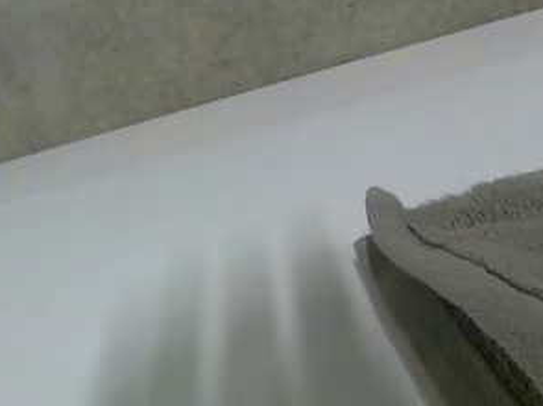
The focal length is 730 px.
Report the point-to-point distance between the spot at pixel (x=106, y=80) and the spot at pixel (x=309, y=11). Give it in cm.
18.9 cm
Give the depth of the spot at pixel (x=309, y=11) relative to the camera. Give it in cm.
63.3 cm
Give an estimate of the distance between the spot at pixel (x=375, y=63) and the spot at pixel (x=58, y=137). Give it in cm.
28.9 cm
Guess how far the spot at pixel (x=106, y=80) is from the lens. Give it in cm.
64.7 cm
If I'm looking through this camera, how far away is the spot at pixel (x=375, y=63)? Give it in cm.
61.2 cm
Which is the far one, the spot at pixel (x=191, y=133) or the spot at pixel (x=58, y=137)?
the spot at pixel (x=58, y=137)
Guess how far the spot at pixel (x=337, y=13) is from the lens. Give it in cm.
63.4 cm
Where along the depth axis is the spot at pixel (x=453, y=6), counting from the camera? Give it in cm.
63.6 cm
